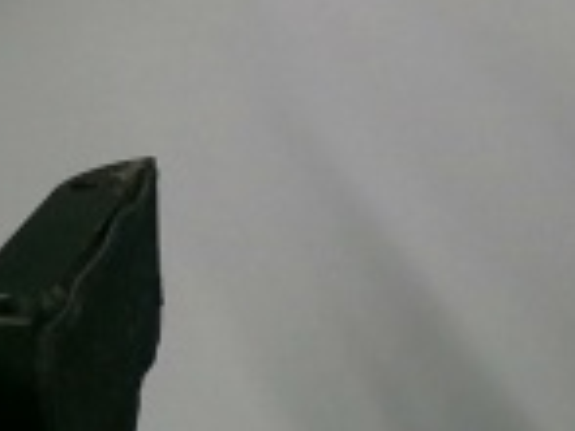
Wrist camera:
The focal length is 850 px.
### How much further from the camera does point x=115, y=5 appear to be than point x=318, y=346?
6.0 cm

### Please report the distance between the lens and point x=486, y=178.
19.3 cm

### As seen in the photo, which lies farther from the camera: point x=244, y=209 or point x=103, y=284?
point x=244, y=209

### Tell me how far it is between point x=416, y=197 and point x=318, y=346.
4.1 cm

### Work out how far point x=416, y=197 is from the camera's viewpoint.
19.4 cm

